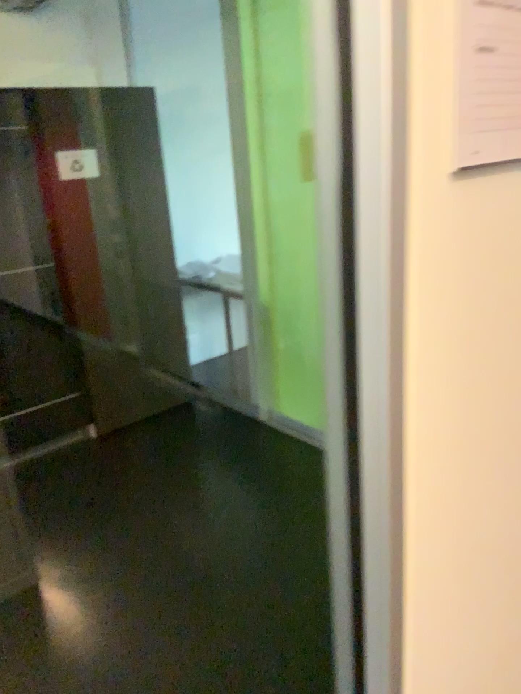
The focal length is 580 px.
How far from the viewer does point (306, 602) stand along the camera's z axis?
206 cm

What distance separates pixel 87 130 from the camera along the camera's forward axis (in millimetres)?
3016

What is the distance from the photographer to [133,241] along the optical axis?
3316mm

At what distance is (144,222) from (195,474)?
56.8 inches

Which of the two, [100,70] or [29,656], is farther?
[100,70]

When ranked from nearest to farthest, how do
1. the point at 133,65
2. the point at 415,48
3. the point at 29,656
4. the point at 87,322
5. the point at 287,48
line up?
the point at 415,48 < the point at 29,656 < the point at 287,48 < the point at 87,322 < the point at 133,65

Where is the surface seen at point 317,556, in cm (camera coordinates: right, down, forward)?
(23, 85, 230)

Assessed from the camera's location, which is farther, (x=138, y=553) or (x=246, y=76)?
(x=246, y=76)

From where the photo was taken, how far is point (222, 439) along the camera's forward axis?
10.8ft

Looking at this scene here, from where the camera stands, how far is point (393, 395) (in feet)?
1.97

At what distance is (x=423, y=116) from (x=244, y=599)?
76.6 inches

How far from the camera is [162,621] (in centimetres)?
203

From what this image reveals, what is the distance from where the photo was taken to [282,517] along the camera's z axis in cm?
256

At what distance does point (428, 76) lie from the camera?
538mm

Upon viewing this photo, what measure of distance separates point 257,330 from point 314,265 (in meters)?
0.73

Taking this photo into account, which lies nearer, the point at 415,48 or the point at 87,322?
the point at 415,48

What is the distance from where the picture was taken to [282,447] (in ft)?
10.4

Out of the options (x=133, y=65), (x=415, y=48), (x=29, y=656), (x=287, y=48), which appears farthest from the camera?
(x=133, y=65)

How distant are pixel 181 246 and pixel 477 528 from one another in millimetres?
3683

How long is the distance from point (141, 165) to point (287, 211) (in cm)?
93

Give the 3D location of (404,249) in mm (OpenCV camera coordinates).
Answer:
(141, -87, 566)

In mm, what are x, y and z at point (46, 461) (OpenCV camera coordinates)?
(-1148, 655, 3139)

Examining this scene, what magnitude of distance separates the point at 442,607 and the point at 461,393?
0.99ft
